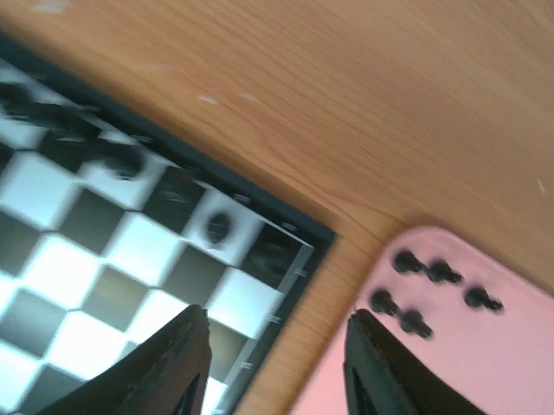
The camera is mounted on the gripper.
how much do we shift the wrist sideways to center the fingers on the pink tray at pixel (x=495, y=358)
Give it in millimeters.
right by 148
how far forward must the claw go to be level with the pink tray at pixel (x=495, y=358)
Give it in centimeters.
9
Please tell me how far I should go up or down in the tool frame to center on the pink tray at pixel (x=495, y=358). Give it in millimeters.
down by 122
